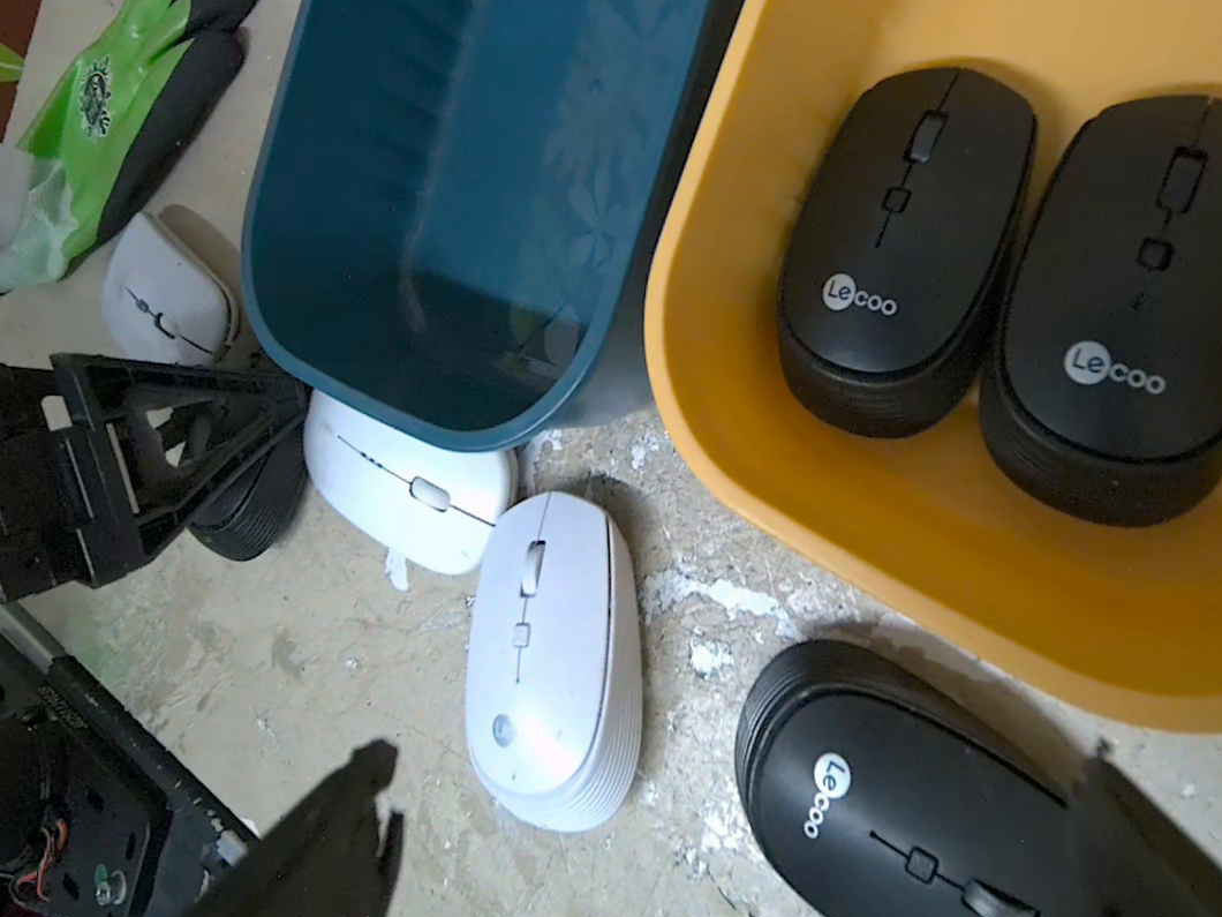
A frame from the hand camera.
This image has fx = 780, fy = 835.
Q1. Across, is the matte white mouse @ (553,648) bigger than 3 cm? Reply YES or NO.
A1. YES

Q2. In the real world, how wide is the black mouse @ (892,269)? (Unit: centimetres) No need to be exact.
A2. approx. 6 cm

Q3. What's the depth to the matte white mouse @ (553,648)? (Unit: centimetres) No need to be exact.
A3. approx. 24 cm

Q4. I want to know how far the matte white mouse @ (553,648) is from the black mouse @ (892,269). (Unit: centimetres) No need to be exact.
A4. approx. 15 cm

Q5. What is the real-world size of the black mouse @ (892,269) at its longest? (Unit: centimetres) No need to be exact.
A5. approx. 10 cm

